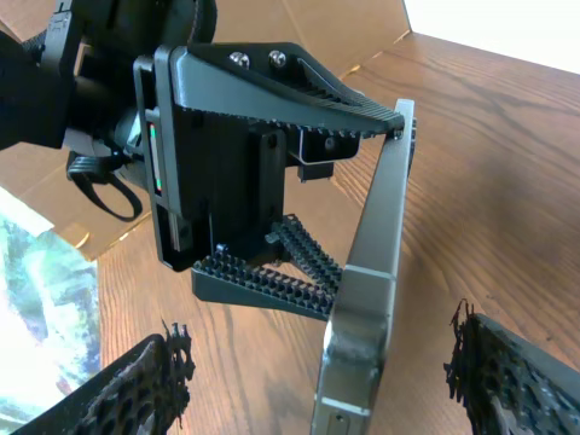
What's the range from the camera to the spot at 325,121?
0.130 metres
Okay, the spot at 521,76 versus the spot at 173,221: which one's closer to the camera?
the spot at 173,221
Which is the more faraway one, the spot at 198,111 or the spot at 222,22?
the spot at 222,22
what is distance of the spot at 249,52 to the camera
0.148 metres
